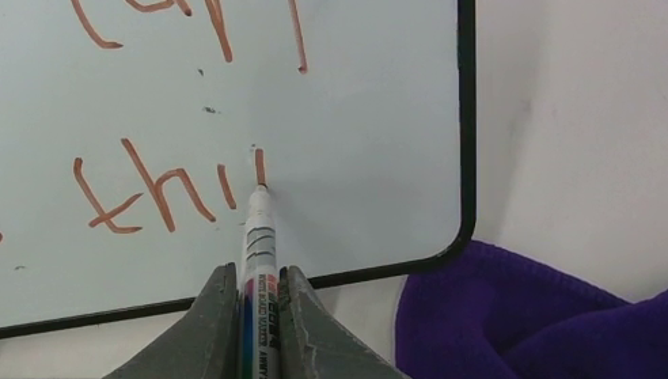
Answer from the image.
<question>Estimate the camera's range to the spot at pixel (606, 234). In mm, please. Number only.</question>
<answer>277</answer>
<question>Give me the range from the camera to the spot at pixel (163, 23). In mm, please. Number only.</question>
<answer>184</answer>
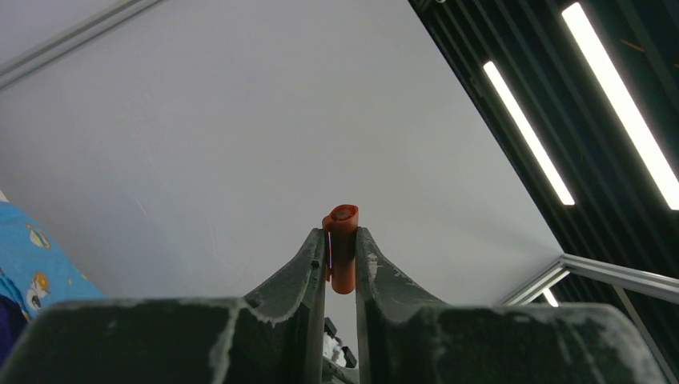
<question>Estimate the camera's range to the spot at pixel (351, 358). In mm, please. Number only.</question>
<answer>583</answer>
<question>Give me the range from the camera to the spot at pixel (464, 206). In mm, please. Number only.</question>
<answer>809</answer>
